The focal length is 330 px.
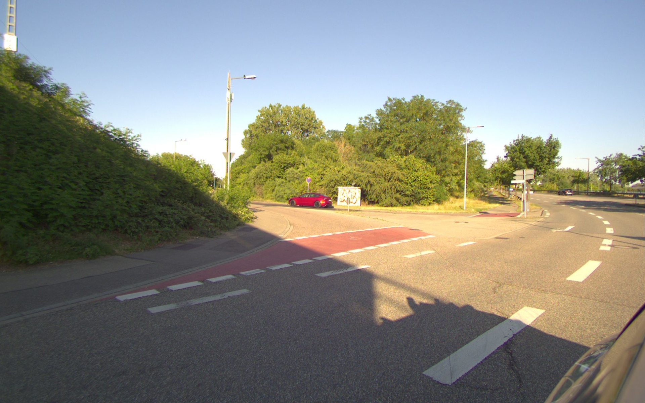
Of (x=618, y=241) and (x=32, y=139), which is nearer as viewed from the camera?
(x=32, y=139)

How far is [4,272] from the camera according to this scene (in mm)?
5659

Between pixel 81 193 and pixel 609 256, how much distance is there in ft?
43.6

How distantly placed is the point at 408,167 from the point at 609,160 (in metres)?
62.6

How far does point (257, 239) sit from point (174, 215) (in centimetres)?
262

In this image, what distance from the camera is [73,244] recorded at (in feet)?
23.2

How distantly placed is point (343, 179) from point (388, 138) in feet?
44.0

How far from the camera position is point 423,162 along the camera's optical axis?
41.4 metres

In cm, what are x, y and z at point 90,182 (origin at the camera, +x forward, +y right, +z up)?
(867, -592, 39)

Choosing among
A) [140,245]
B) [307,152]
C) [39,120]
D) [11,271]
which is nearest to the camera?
[11,271]

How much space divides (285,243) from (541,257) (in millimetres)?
6846

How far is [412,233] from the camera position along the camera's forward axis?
1293 centimetres

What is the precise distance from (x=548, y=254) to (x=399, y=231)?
544 centimetres

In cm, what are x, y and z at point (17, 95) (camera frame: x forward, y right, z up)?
(984, -885, 290)

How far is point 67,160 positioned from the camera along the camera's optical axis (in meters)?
8.06

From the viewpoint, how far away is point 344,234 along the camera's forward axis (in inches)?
485

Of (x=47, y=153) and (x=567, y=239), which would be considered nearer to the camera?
(x=47, y=153)

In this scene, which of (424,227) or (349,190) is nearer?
(424,227)

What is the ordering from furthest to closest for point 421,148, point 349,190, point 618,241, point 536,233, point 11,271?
point 421,148 > point 349,190 > point 536,233 > point 618,241 > point 11,271

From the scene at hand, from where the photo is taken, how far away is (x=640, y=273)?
680 centimetres

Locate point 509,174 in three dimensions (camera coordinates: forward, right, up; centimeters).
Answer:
(4638, 2664, 308)

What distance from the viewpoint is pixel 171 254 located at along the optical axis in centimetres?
782

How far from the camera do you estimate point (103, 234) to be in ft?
26.1
